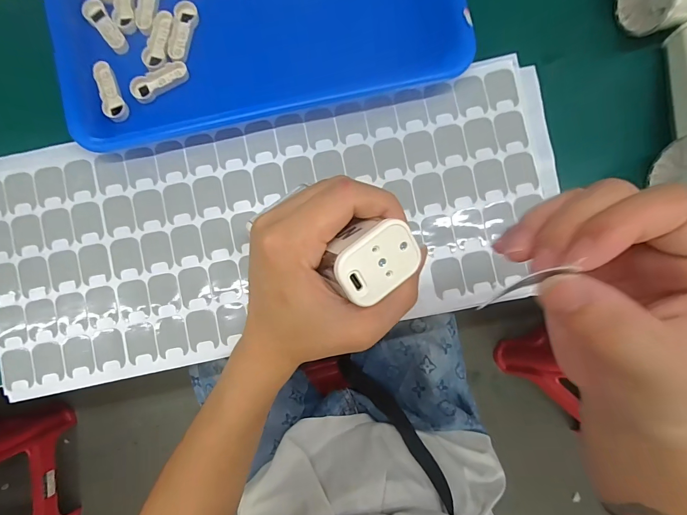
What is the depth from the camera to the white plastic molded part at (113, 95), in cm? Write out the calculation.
Opposite edges: (96, 62), (120, 121)
Physical size parallel to the image plane ≈ 5.5 cm
Size in the image = sqrt((120 - 96)^2 + (121 - 62)^2) = 64 px
Focal length ≈ 360 px
Depth = focal length * physical size / size in the image = 360 * 5.5 / 64 = 30.9 cm
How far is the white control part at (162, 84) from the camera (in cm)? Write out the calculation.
Opposite edges: (131, 94), (187, 67)
Physical size parallel to the image plane ≈ 5.3 cm
Size in the image = sqrt((187 - 131)^2 + (94 - 67)^2) = 62 px
Depth = focal length * physical size / size in the image = 360 * 5.3 / 62 = 30.8 cm
